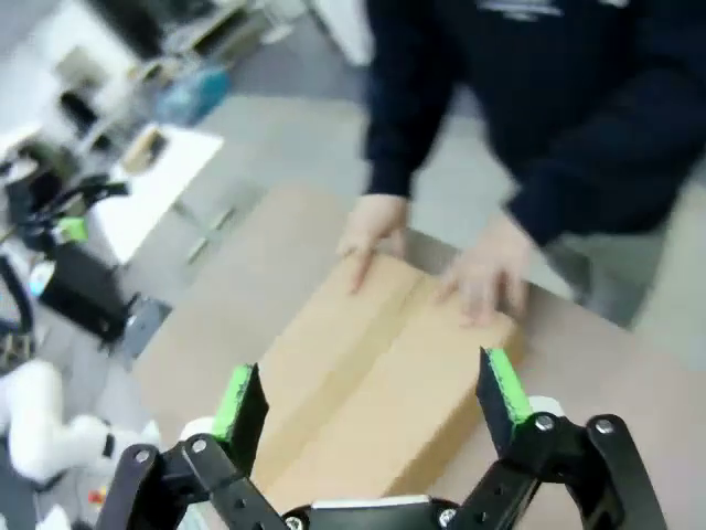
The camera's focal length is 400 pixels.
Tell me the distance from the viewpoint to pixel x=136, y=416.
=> 2084 mm
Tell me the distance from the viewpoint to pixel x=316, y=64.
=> 3321 mm
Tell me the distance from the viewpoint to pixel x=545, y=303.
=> 483 mm
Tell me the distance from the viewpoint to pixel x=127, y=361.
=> 2397 mm
